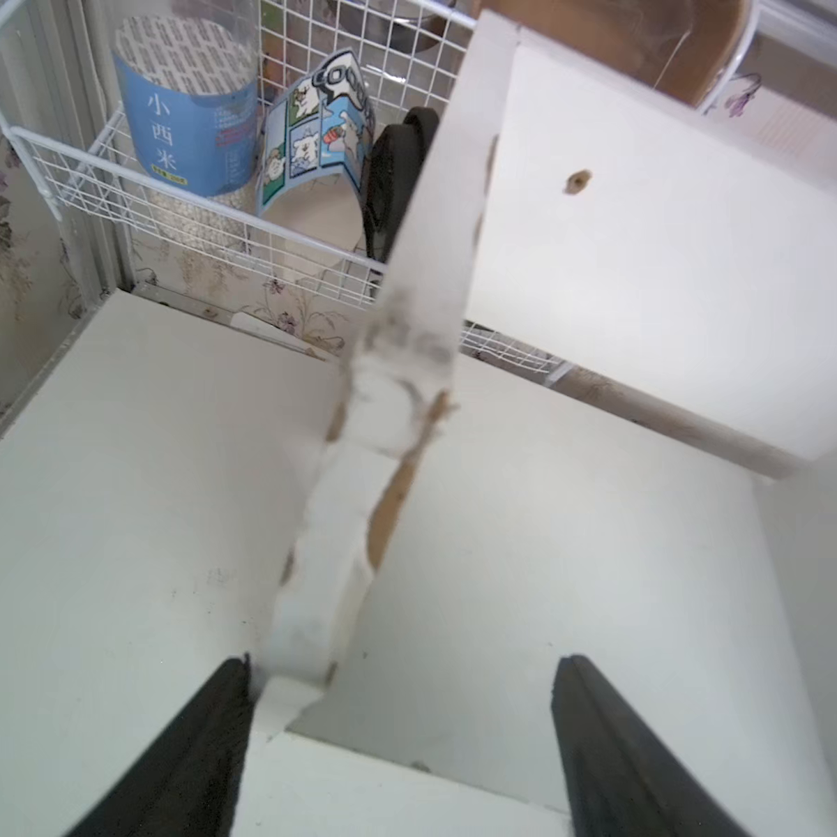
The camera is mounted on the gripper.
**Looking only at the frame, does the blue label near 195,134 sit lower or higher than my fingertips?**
higher

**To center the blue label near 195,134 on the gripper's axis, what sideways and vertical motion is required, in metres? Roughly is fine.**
left: 0.09 m and up: 0.10 m

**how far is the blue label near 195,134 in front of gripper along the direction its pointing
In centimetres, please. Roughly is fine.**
17 cm

